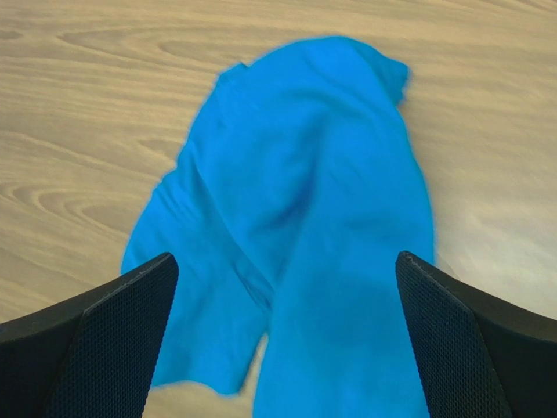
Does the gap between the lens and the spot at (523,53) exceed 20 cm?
Yes.
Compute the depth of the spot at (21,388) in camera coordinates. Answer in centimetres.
Roughly 7 cm.
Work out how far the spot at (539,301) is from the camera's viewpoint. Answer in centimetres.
Roughly 25 cm.
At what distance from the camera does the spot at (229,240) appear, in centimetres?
Roughly 32 cm.
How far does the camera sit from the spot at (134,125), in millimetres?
Roughly 365 mm.
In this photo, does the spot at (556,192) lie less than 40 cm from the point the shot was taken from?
Yes.
